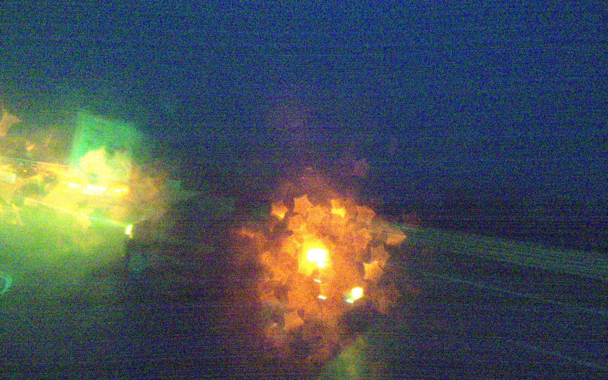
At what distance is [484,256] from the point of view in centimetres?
1056

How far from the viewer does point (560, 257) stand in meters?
9.55

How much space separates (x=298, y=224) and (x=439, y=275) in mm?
6267

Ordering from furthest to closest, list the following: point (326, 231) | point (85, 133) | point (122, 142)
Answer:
point (122, 142) → point (85, 133) → point (326, 231)

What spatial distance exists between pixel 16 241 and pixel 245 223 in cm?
520

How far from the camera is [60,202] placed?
506 inches

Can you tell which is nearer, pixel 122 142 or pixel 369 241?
pixel 369 241

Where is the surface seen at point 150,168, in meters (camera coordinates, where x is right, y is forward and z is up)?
(-7.56, 15.22, 1.40)

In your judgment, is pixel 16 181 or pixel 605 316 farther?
pixel 16 181

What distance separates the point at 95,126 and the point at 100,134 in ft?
1.08

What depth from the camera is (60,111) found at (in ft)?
47.8

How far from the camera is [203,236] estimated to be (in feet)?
12.7

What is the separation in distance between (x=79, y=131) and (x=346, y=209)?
14.0 meters

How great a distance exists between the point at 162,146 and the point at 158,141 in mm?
272

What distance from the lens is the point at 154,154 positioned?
1534cm

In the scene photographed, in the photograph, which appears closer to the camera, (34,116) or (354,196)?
(354,196)

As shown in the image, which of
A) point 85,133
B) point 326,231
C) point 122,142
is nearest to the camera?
point 326,231

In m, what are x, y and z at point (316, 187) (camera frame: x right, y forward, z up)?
(0.12, 3.32, 0.11)

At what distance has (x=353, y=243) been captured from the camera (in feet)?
9.62

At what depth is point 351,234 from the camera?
301 centimetres

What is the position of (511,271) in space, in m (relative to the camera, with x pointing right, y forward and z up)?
(6.64, 10.07, -2.26)

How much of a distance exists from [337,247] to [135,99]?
1485cm

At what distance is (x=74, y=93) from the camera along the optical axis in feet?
41.2
